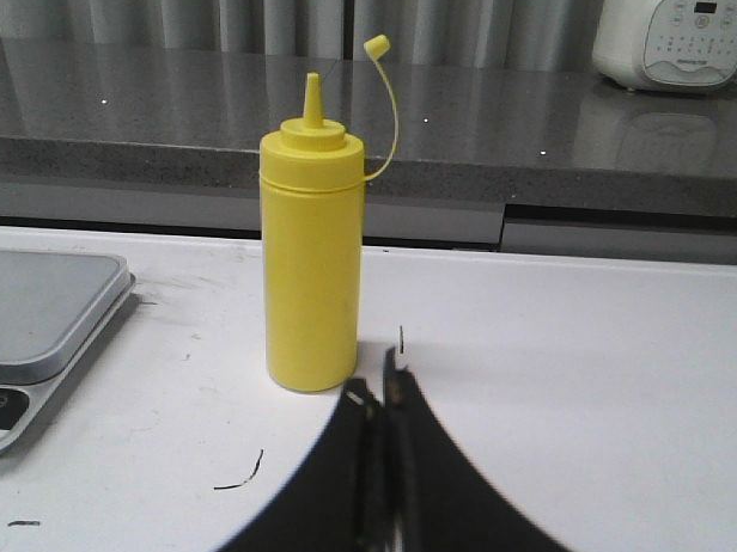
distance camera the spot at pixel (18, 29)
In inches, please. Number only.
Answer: 42.0
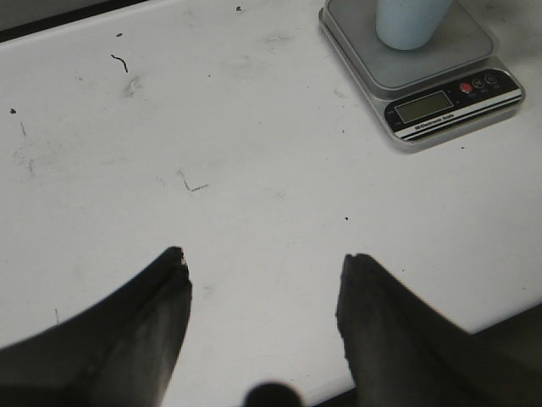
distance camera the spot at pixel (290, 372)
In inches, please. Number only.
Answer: 12.7
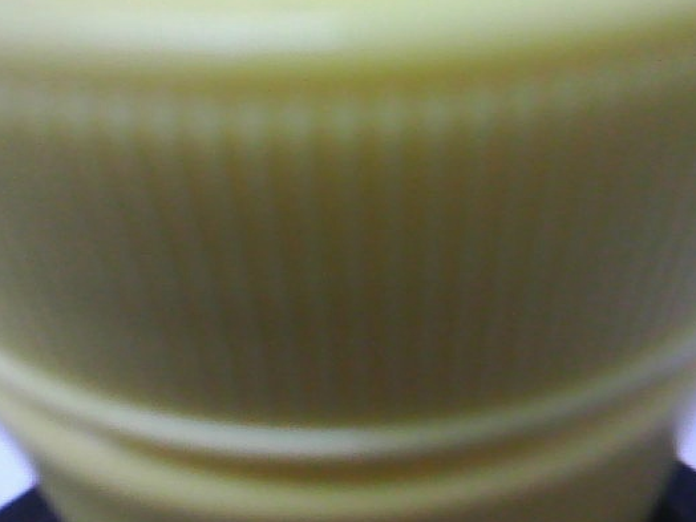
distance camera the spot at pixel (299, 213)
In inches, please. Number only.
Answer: 3.1
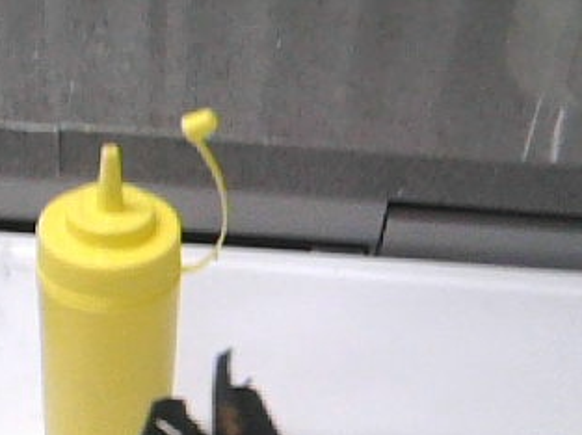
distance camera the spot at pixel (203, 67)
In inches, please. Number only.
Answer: 26.5
